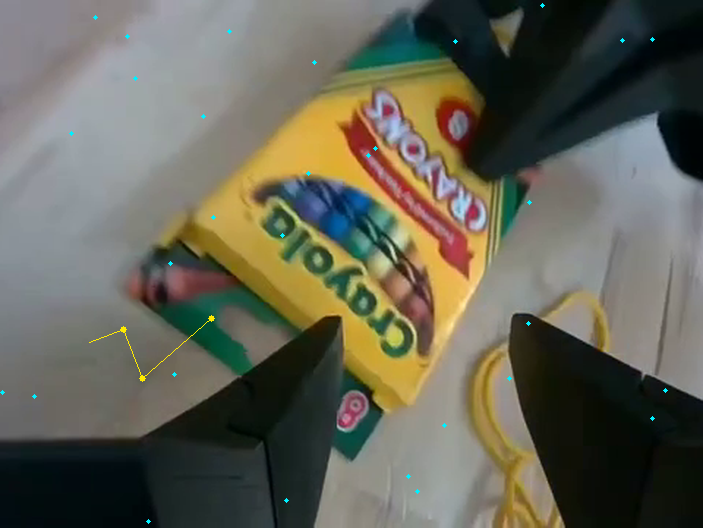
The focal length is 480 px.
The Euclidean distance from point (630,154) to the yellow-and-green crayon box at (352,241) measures 6.4 inches.
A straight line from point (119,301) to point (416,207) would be 3.0 inches long.
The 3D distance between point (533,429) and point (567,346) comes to 0.8 inches.
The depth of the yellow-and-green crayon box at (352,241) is 4.8 inches.
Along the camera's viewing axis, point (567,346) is 3.3 inches out.
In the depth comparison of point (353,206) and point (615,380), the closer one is point (615,380).
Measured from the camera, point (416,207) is 5.2 inches away.
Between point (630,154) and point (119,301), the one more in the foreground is point (119,301).
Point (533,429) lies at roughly 3.7 inches from the camera.
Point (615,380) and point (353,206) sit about 2.9 inches from each other.
